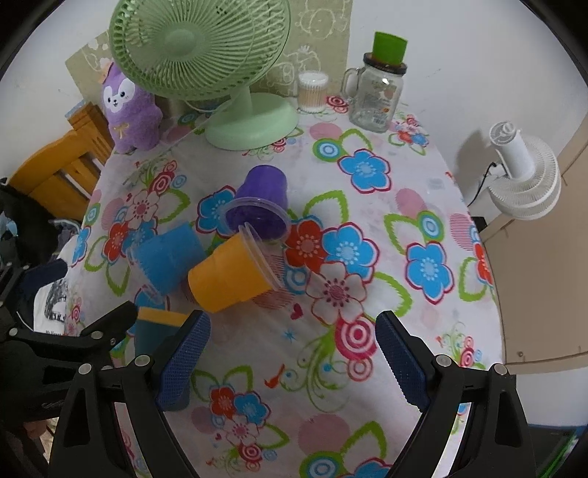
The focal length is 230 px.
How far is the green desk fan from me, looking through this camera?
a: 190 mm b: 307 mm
a
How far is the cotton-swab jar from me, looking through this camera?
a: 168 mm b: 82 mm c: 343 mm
c
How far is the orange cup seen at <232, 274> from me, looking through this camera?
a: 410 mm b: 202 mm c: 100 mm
b
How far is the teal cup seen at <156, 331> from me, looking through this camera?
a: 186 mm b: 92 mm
a
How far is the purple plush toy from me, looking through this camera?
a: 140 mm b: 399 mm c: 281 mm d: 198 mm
c
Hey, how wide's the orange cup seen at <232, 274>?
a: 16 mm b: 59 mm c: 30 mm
b
